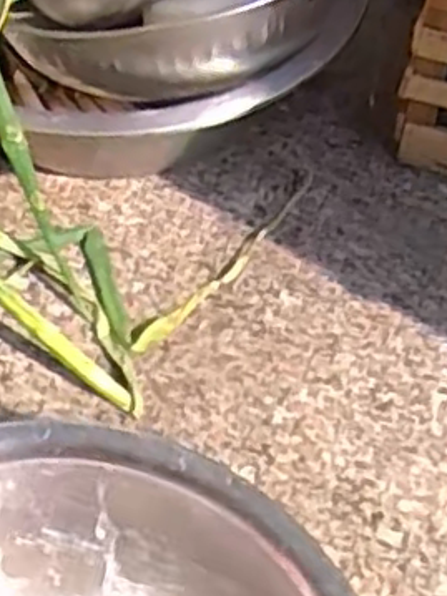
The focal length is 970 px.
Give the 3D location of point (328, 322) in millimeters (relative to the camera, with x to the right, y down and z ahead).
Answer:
(76, 17, 726)

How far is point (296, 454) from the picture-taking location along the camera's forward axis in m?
0.661

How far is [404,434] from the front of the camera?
671 mm

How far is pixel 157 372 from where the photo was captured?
0.695m

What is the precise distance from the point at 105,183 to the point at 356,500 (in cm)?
33.4

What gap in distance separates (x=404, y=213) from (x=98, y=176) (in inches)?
9.95

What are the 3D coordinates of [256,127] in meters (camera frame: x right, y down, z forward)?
(0.029, -0.154, 0.862)

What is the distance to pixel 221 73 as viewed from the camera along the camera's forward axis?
696mm

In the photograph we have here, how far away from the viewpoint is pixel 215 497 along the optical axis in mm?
532

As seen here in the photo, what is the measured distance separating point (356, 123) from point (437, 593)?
1.337 ft

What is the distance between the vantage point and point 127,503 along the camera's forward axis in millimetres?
561

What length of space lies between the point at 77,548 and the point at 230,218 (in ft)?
1.034

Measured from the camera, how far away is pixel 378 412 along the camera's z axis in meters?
0.680

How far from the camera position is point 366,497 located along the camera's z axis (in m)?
0.644

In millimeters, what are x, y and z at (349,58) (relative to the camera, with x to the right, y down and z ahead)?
(122, -233, 935)

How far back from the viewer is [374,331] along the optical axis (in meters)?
0.720
